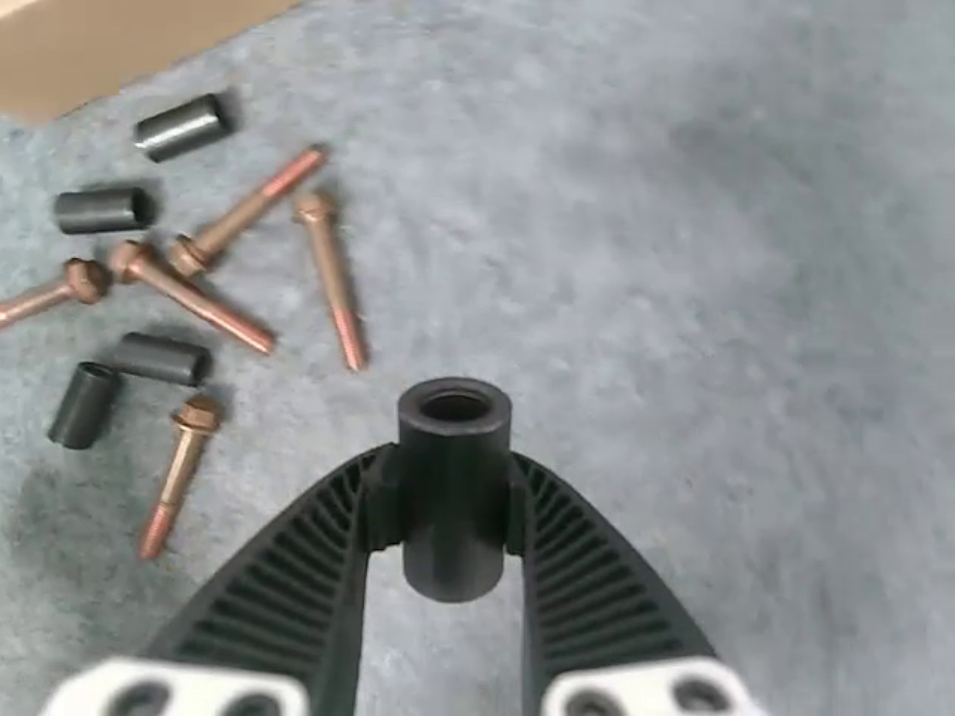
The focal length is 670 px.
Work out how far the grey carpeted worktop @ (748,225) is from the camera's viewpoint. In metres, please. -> That's 0.268 metres.
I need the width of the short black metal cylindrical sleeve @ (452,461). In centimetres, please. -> Best guess: 1.9 centimetres.
